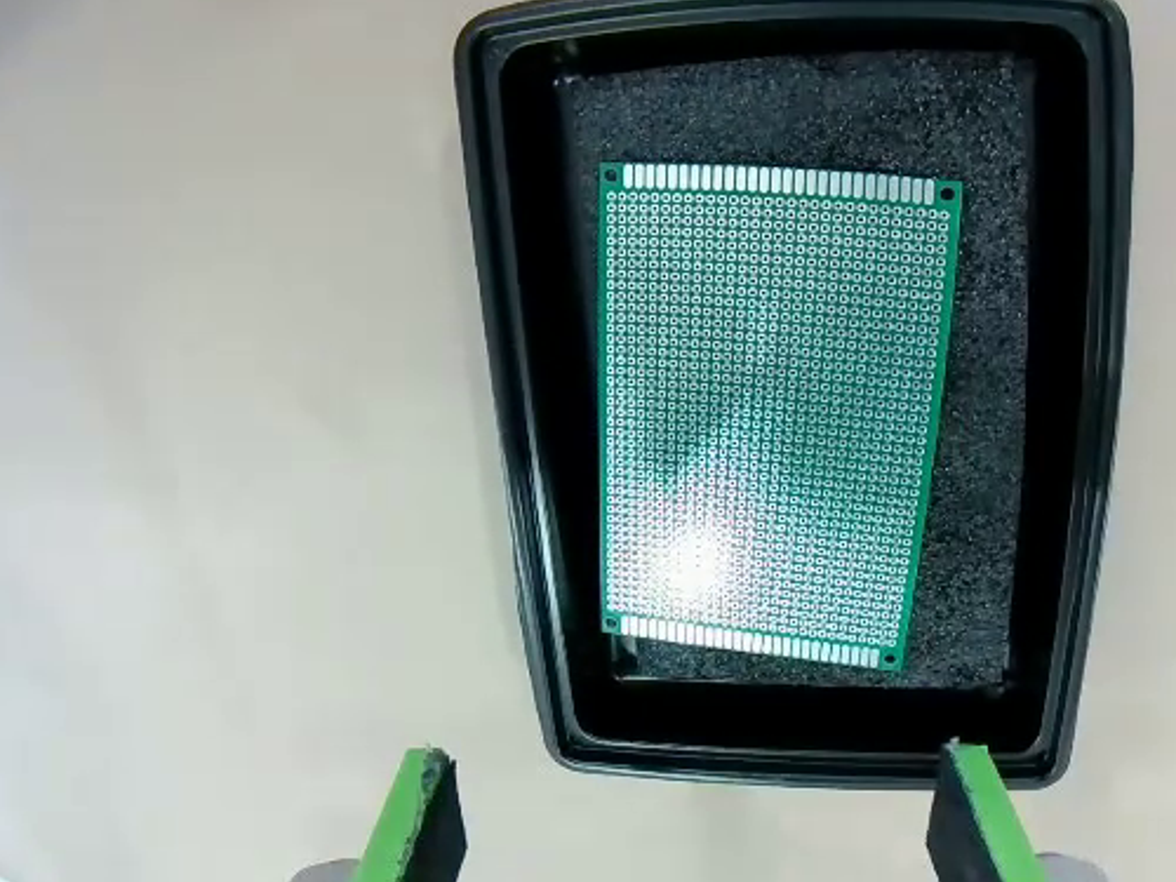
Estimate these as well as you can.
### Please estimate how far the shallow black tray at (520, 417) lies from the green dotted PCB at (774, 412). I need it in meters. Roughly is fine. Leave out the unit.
0.06

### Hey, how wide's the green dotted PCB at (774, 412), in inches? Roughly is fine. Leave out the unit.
3

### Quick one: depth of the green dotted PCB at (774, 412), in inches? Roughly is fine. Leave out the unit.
8

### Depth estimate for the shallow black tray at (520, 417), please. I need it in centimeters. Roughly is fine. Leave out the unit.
19

